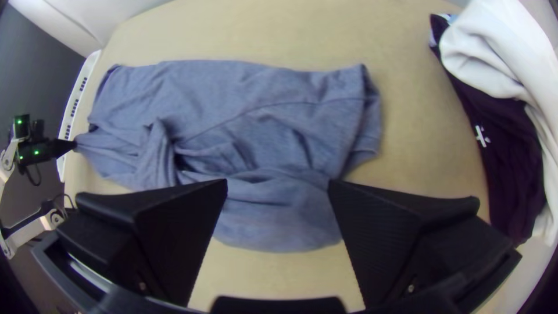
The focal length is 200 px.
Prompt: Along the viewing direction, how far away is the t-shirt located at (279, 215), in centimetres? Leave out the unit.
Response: 17.8

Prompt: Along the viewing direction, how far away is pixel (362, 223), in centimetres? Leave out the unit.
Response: 7.4

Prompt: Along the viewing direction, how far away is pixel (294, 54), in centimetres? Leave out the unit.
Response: 24.0

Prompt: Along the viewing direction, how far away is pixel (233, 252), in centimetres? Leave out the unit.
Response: 19.6

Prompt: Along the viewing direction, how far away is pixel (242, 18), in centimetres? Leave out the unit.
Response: 28.6

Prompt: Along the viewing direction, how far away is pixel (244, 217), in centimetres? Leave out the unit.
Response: 18.5

